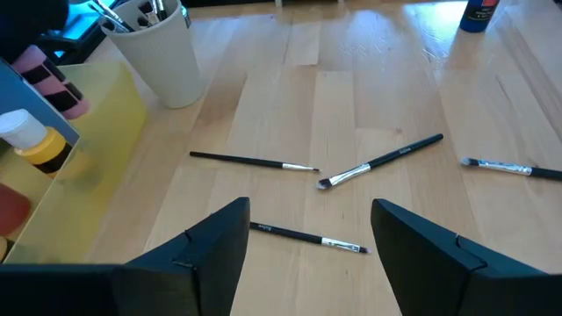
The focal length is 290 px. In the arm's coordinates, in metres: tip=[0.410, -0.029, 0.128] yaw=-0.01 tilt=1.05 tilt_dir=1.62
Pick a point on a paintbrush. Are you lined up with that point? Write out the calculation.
Paintbrush: pixel (307, 237)
Spot straight below the gripper: (315, 299)
Gap right in the image ≈ -0.003 m
Gap up in the image ≈ 0.048 m
Image right, in the arm's axes = (cos(yaw), sin(yaw)) = (cos(-0.01), sin(-0.01)) = (1.000, -0.010)
Image up, in the arm's axes = (-sin(yaw), cos(yaw)) = (0.010, 1.000)
Move = gap right · image right + gap up · image up = -0.003 · (1.000, -0.010) + 0.048 · (0.010, 1.000) = (-0.003, 0.048) m
Target = tip + move = (0.410, -0.029) + (-0.003, 0.048) = (0.407, 0.019) m
Distance to move = √((-0.003)² + 0.048²) = 0.048 m
Lined up (within 0.02 m)? 0.048 ≥ 0.02, so no
